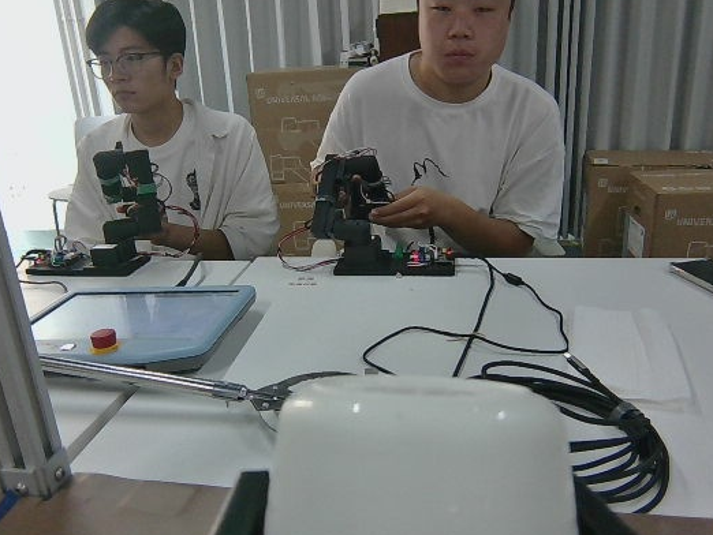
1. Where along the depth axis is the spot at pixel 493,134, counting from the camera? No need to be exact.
Around 132 cm.
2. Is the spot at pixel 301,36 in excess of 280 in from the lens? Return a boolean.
False
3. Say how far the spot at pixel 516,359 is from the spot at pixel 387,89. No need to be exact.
Around 78 cm.
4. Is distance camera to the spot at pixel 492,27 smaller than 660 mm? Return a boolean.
False
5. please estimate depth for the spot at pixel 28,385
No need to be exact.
Around 43 cm.
